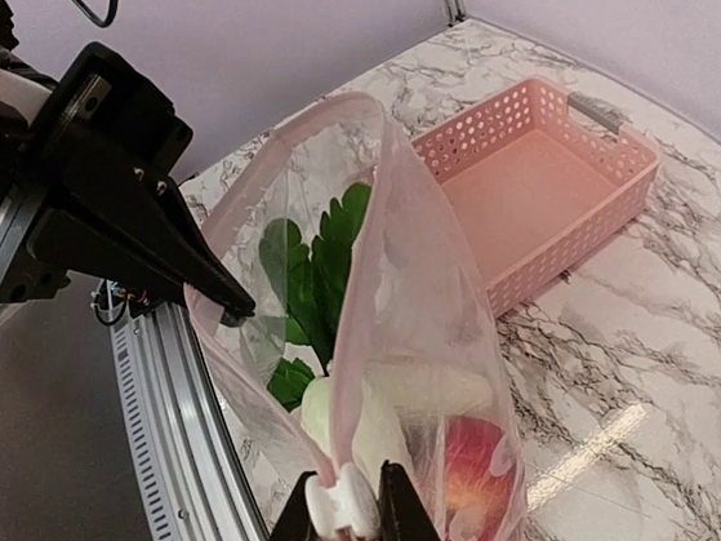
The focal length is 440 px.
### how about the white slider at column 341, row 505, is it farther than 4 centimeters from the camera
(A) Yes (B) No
(A)

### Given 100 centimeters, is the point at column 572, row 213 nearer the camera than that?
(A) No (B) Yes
(B)

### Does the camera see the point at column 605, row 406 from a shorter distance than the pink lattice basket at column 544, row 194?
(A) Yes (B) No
(A)

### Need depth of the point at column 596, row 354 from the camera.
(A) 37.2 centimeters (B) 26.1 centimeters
(A)

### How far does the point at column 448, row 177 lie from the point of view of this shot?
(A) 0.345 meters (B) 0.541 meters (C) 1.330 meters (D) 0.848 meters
(B)

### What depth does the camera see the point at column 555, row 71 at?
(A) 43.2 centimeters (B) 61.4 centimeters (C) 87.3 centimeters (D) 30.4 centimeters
(B)

